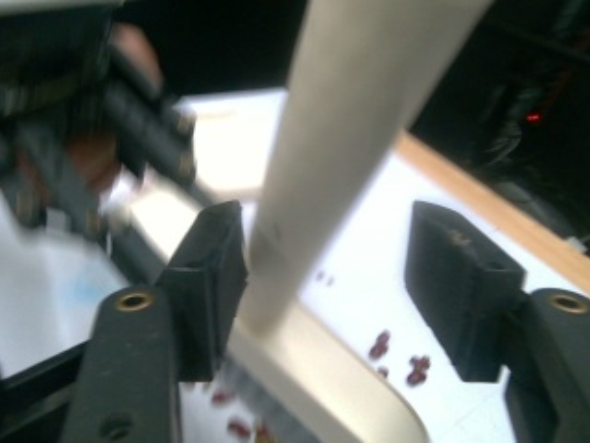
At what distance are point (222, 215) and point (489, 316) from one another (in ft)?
0.199

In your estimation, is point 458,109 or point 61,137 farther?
point 458,109

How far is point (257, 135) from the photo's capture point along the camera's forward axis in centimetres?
52.7

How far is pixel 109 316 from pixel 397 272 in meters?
0.332

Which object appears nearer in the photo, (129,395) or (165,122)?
(129,395)

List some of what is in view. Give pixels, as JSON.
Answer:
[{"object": "cream handle", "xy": [338, 146]}]

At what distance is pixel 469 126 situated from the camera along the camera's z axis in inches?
60.74

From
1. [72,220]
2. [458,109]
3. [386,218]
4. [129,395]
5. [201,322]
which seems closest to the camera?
[129,395]

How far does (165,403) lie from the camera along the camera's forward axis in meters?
0.049

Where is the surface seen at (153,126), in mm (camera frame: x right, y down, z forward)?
(-63, -42, 177)

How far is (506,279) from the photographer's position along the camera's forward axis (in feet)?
0.241

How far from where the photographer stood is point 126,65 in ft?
0.580

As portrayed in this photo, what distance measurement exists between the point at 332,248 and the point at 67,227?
0.263 meters

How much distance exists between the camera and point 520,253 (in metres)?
0.419

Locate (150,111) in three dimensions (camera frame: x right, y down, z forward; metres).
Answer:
(-0.065, -0.050, 0.180)

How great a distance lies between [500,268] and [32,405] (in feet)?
0.270

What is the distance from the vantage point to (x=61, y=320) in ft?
0.918

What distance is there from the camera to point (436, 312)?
90mm
